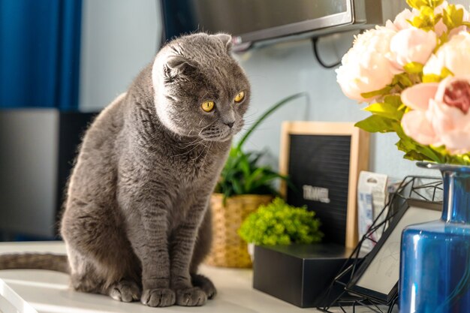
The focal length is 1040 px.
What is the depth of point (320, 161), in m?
2.155
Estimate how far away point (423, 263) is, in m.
1.490
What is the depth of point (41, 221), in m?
2.732
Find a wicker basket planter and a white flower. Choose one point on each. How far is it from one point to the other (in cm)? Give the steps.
Wicker basket planter: at (230, 227), depth ≈ 219.0 cm
White flower: at (366, 64), depth ≈ 146.7 cm
Offset in the image plane ≈ 34.3 cm
Depth offset = 219.0 − 146.7 = 72.3 cm
Straight-line distance = √(offset in the image plane² + depth offset²) = √(34.3² + 72.3²) = 80.0 cm
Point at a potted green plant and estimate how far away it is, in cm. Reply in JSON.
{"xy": [240, 197], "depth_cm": 219.7}
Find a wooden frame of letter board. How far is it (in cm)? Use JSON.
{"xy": [354, 161], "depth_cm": 203.6}
